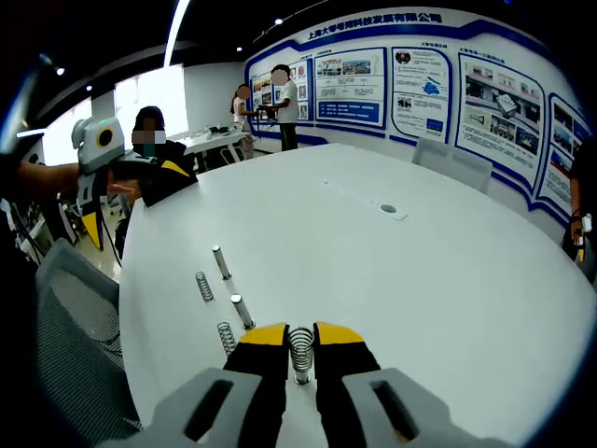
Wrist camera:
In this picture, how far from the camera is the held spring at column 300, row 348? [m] 0.101 m
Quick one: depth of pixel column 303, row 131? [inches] 118.3 in
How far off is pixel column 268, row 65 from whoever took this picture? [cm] 286.5 cm
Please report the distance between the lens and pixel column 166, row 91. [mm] 2714 mm
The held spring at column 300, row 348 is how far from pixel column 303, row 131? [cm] 338.9 cm
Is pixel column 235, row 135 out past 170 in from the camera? No
